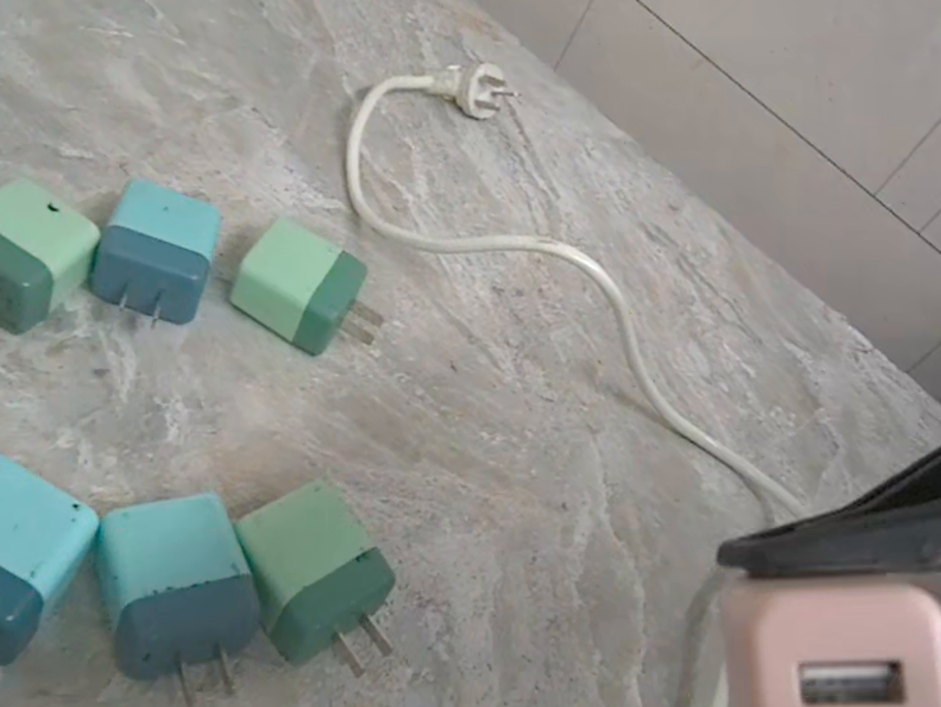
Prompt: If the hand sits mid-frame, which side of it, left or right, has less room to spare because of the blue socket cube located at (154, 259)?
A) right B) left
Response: B)

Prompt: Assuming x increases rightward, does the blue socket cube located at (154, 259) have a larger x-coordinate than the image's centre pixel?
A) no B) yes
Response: A)

